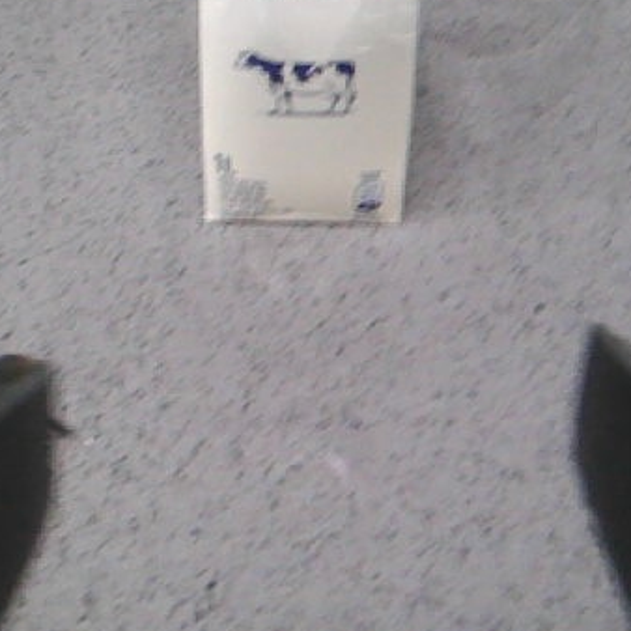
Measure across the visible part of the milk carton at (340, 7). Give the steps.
Real size ≈ 6.6 cm
Opposite edges: (198, 5), (418, 9)
Size in pixels = √((418 − 198)² + (9 − 5)²) = 220 px
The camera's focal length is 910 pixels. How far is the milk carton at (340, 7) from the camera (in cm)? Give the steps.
Depth = focal length × real size / size in pixels = 910 × 6.6 / 220 = 27.3 cm
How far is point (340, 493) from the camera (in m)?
0.269
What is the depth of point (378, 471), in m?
0.274
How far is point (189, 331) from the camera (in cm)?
31.0
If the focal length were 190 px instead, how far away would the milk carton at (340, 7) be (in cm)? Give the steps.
Depth = focal length × real size / size in pixels = 190 × 6.6 / 220 = 5.7 cm
